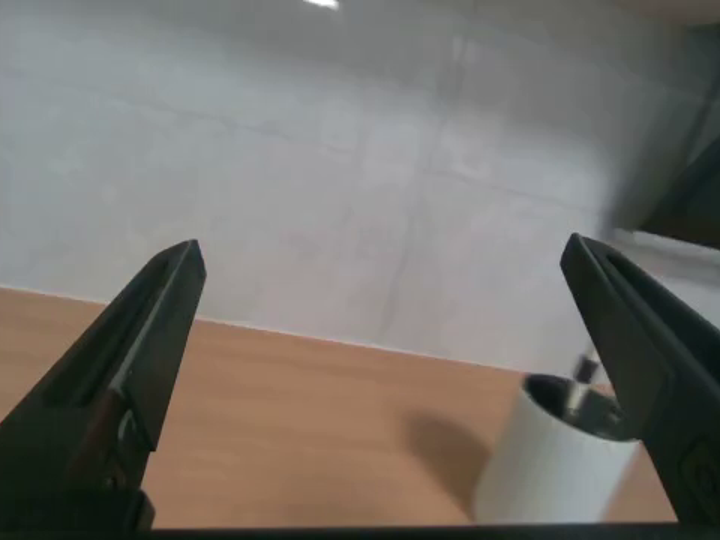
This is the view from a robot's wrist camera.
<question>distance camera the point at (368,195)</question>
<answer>95.5 cm.</answer>
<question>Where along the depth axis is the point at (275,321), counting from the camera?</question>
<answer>101.5 cm.</answer>
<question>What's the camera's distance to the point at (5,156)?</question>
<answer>81.7 cm.</answer>
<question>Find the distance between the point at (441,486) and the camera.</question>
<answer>68.2 cm.</answer>
